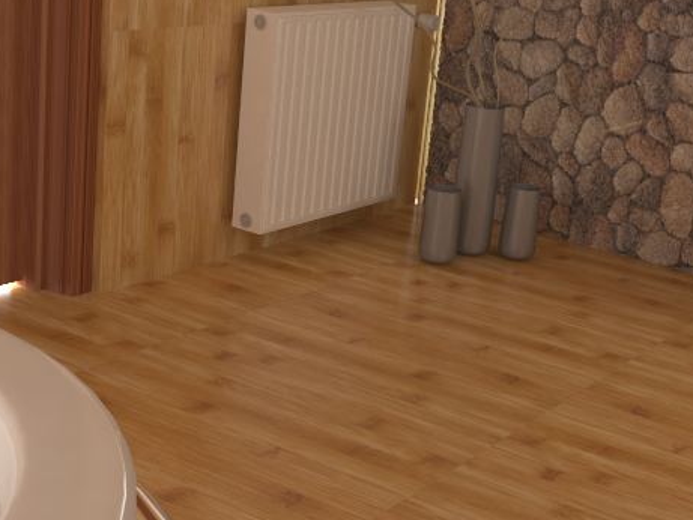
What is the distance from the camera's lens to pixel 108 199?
331 cm

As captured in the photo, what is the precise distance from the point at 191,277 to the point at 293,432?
982mm

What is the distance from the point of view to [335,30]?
12.2 feet

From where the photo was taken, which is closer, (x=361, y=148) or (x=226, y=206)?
(x=226, y=206)

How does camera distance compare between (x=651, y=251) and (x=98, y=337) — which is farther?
(x=651, y=251)

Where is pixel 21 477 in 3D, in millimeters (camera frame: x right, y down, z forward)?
(-222, 148, 914)

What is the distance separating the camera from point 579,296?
12.2ft

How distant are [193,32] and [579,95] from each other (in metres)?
1.32

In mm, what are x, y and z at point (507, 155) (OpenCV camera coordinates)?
(521, -338, 4307)

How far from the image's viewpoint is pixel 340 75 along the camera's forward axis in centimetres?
378

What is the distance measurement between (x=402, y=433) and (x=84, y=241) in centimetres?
104

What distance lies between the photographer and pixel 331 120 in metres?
3.79

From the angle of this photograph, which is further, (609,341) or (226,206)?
(226,206)

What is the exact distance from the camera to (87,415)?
1.02 m

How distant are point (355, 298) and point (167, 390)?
823 millimetres

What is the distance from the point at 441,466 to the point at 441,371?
0.51m

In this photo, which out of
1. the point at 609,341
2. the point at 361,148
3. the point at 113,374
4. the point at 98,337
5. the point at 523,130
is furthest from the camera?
the point at 523,130

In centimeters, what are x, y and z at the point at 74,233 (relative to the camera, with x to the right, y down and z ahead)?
(-66, -6, 328)

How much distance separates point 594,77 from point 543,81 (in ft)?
0.58

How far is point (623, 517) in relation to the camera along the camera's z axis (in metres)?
2.45

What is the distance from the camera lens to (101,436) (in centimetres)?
98

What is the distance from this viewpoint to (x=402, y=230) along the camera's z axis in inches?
165

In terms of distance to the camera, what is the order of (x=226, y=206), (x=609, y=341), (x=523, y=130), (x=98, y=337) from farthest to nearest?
(x=523, y=130)
(x=226, y=206)
(x=609, y=341)
(x=98, y=337)
